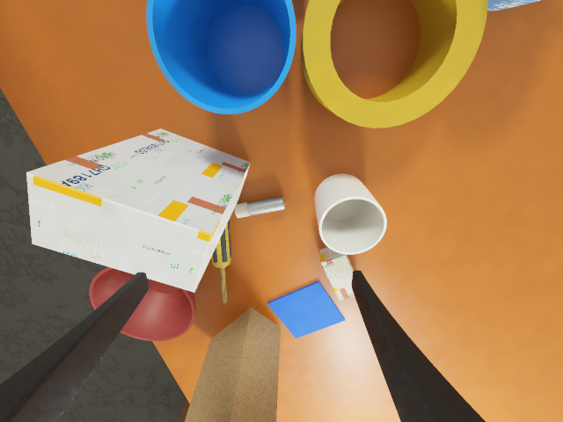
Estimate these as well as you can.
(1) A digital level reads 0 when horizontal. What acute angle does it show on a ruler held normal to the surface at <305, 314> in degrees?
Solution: 90 deg
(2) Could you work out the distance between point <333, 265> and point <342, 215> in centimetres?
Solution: 5.2 cm
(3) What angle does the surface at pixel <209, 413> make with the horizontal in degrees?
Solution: 90 deg
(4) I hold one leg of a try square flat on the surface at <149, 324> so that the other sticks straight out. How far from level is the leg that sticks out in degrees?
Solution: 24 deg
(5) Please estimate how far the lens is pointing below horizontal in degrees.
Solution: 64 deg
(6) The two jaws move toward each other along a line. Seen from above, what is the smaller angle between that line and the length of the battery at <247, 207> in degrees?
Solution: 11 deg
